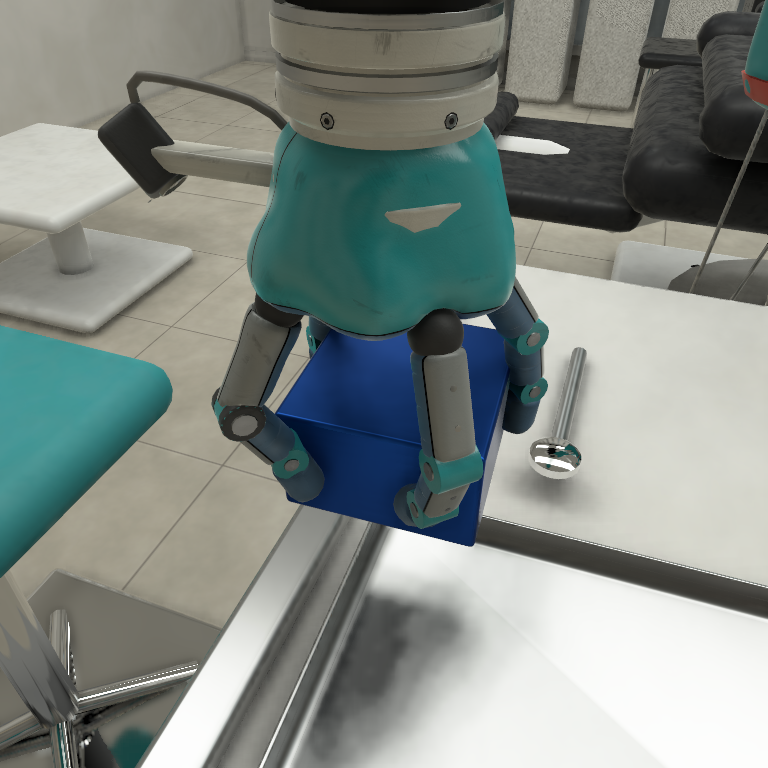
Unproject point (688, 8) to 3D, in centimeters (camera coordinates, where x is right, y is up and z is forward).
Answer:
(173.0, 213.3, 370.7)

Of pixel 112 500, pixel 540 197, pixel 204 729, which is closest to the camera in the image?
pixel 204 729

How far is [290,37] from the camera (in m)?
0.153

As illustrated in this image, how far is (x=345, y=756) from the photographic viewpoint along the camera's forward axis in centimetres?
29.0

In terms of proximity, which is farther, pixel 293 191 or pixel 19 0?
pixel 19 0

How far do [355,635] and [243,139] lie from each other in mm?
3762

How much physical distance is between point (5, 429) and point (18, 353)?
0.148 metres

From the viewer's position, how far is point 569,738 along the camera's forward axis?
0.297m

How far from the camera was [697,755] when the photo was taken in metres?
0.291

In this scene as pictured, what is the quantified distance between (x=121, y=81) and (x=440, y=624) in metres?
4.589

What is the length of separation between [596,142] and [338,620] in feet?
6.294

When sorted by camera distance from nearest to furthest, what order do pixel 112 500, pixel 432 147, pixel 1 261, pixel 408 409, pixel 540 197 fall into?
1. pixel 432 147
2. pixel 408 409
3. pixel 112 500
4. pixel 540 197
5. pixel 1 261

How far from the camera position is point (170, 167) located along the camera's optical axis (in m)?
0.211

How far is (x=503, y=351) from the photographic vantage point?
0.270 m

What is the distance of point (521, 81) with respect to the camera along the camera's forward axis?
4.233 meters

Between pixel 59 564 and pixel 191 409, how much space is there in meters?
0.542

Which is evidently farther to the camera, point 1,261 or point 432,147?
point 1,261

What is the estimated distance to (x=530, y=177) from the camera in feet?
5.589

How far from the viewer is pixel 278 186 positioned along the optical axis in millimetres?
177

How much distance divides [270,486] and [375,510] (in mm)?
1363

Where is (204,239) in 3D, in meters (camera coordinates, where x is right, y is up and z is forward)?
(-0.732, 0.590, 2.662)

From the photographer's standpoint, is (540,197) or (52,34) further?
(52,34)

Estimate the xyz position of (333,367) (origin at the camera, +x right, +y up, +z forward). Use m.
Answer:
(-0.020, 0.007, 0.263)
